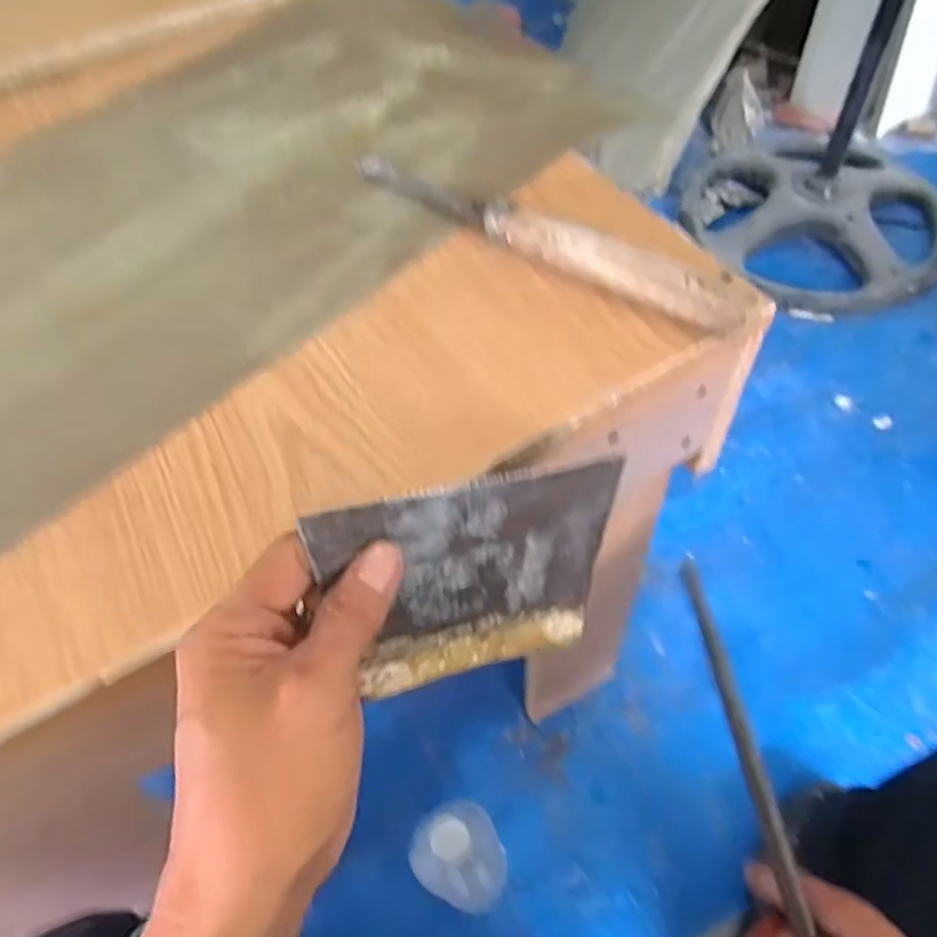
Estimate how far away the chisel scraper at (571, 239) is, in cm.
43.0
